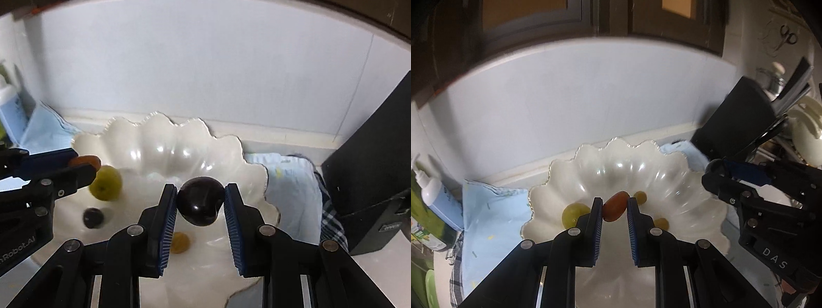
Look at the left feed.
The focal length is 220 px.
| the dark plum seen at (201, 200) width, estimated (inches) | 1 |
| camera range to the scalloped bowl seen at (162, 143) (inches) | 12 |
